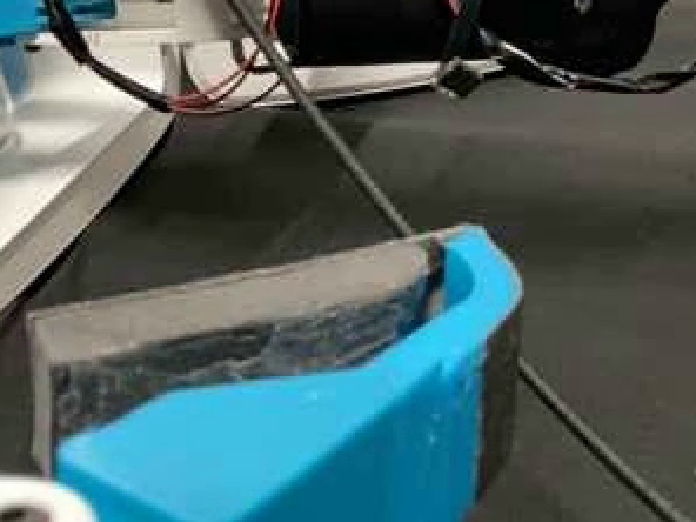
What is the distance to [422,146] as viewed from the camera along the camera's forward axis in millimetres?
533

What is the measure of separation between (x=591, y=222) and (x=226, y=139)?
0.209 m

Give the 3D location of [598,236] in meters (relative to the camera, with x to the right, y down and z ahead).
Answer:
(0.104, -0.011, 0.441)

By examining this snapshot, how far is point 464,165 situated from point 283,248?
110 millimetres

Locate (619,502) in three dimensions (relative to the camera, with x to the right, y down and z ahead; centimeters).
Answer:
(7.7, 6.7, 31.0)

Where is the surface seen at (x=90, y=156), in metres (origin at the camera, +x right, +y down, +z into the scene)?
(-0.121, -0.049, 0.490)

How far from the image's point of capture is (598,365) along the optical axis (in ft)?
1.194

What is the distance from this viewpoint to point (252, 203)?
49.4 cm

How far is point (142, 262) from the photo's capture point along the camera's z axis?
452 millimetres

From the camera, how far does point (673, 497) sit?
310 millimetres

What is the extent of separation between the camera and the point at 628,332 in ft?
1.247

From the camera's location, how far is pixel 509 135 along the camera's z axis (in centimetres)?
53.9

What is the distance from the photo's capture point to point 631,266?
0.417 metres

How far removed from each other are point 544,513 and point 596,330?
0.306ft

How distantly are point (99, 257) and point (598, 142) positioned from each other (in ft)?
0.812

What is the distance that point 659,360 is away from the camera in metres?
0.364
